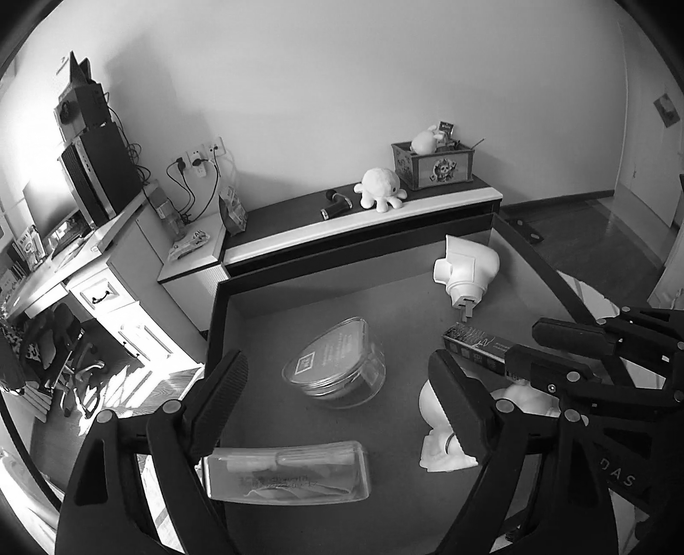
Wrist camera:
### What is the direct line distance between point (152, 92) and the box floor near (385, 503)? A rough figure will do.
135 centimeters

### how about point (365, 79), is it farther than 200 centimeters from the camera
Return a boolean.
false

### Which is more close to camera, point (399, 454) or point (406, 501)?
point (406, 501)

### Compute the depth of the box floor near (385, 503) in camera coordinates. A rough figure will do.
12 centimeters

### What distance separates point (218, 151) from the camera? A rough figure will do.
95 centimeters

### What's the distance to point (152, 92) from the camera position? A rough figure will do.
68 centimeters

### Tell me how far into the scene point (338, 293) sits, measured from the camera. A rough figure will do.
25 centimeters

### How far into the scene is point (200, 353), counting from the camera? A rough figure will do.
105 centimeters

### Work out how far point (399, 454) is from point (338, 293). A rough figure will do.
15 centimeters

